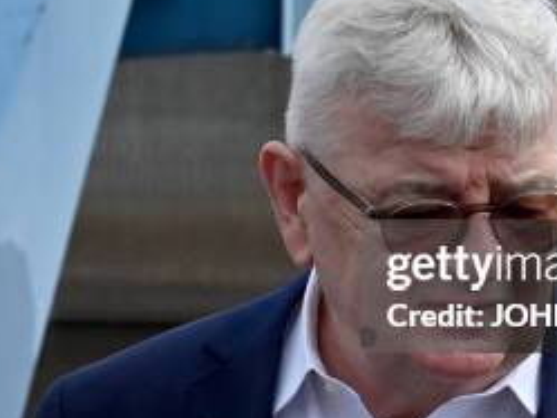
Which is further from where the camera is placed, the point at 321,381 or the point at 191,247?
the point at 191,247

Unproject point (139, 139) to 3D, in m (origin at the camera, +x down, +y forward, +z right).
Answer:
(-0.77, 40.10, -1.55)

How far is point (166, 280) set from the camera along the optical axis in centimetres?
3804

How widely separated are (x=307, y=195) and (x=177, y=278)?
34.7 metres

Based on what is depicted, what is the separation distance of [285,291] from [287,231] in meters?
0.18

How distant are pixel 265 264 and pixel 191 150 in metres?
2.59

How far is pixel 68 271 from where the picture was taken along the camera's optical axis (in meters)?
37.7

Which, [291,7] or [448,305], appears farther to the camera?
[291,7]

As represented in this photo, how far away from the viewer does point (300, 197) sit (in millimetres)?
3407

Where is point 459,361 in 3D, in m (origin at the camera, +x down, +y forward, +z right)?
(0.14, 3.24, 0.16)

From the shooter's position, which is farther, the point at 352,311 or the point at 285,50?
the point at 285,50

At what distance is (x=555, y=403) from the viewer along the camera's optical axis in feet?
11.1

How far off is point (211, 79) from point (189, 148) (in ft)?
2.78

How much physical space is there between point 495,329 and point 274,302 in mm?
502

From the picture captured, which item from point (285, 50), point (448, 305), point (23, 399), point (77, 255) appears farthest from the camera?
point (77, 255)

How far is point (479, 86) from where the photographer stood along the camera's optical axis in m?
3.20

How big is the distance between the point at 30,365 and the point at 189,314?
2105 cm

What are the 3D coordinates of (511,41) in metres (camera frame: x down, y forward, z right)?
(-0.15, 3.22, 0.21)

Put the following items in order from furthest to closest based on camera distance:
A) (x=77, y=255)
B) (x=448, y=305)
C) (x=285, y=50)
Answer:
1. (x=77, y=255)
2. (x=285, y=50)
3. (x=448, y=305)

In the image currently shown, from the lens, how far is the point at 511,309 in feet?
10.4

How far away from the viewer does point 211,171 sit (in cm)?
3981

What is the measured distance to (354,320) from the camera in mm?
3355

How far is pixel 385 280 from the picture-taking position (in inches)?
127
